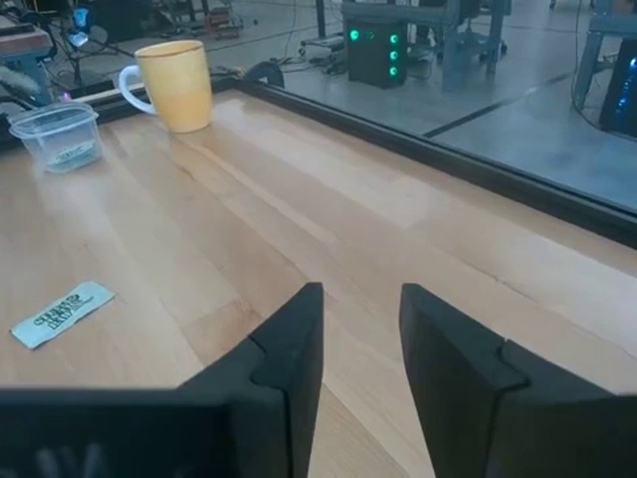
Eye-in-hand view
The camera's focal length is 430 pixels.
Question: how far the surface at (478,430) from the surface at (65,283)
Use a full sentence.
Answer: Taking depth into account, the surface at (478,430) and the surface at (65,283) are 35.2cm apart.

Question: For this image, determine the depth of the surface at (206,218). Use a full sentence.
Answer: The surface at (206,218) sits 40.1cm from the camera.

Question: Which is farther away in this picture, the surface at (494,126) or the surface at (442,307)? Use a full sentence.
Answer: Of the surface at (494,126) and the surface at (442,307), the one sitting further away is the surface at (494,126).

